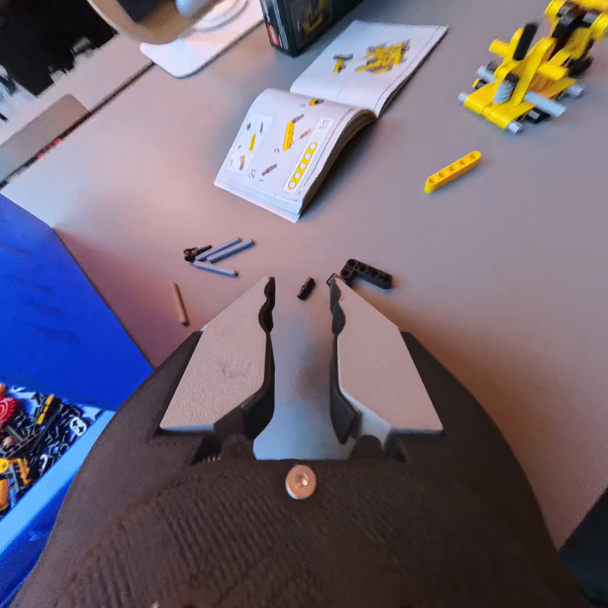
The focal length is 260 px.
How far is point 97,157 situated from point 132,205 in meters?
0.118

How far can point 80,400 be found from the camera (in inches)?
3.89

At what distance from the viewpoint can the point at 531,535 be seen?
0.152ft

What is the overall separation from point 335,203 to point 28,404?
0.277 m

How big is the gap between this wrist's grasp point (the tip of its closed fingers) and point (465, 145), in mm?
161

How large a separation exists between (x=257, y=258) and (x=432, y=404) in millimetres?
158

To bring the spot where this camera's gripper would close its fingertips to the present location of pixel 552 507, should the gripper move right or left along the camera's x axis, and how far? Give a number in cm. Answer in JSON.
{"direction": "right", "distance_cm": 10.8}

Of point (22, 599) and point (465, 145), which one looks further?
point (465, 145)

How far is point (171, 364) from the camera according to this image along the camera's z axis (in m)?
0.080

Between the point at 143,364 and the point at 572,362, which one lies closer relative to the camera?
the point at 572,362

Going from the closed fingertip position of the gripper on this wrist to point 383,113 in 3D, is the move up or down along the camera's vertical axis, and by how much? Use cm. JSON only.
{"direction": "up", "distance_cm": 14.9}

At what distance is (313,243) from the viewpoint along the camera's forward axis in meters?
0.189

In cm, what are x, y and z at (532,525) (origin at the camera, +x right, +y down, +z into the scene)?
(4.2, 4.1, 4.7)

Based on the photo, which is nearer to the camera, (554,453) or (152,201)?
(554,453)

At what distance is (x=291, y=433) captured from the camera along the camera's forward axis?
0.479 feet

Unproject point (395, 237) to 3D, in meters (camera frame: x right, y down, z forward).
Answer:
(0.063, -0.046, 0.175)

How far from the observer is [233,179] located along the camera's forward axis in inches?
8.89

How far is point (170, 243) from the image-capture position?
22.4 cm

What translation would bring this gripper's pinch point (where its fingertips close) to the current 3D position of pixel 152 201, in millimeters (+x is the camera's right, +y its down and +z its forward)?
(-149, -86, 98)

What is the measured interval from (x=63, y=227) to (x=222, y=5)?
0.376m

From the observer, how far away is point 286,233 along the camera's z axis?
7.81 inches

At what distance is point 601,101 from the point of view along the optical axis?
0.174 m

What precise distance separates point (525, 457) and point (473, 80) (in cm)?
27.2

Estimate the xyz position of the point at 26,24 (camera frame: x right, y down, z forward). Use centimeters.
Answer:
(-111.7, -112.6, 102.8)

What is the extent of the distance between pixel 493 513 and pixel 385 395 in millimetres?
30

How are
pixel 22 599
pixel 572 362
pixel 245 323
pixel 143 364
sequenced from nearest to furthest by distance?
1. pixel 22 599
2. pixel 245 323
3. pixel 572 362
4. pixel 143 364

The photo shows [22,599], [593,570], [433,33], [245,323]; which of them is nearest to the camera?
[22,599]
